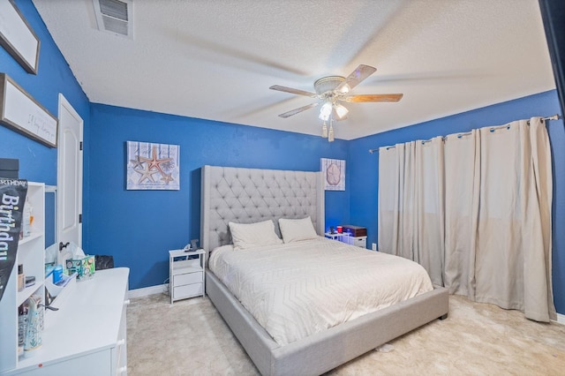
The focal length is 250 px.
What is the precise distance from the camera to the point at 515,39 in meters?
1.70

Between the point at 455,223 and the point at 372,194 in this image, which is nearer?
the point at 455,223

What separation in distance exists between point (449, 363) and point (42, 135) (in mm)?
3238

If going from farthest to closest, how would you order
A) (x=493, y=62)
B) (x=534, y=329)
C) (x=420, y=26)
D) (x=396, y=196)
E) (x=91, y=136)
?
(x=396, y=196), (x=91, y=136), (x=534, y=329), (x=493, y=62), (x=420, y=26)

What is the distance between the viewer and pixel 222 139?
3.66 metres

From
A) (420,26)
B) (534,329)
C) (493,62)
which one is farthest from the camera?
(534,329)

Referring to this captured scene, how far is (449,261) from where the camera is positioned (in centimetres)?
322

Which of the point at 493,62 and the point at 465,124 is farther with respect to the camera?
the point at 465,124

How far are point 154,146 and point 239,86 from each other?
1505 mm

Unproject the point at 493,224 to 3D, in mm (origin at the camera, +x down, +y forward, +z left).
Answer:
(426, 2889, -2458)

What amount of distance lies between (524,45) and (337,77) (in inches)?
51.6

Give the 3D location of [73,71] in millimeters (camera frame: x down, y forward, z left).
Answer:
(-1011, 2164, 1818)

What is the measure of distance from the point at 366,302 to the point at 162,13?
2.51m

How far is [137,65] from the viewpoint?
6.82 feet

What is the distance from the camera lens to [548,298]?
8.22 ft

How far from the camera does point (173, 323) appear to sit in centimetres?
251

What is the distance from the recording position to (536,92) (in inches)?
102

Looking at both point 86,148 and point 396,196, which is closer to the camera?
point 86,148

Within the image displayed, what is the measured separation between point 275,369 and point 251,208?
2273mm

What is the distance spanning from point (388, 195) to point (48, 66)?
164 inches

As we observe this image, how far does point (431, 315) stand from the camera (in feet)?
7.84

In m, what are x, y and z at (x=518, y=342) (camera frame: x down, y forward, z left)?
(1.36, 2.18, -2.07)

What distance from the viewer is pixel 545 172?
2.53m
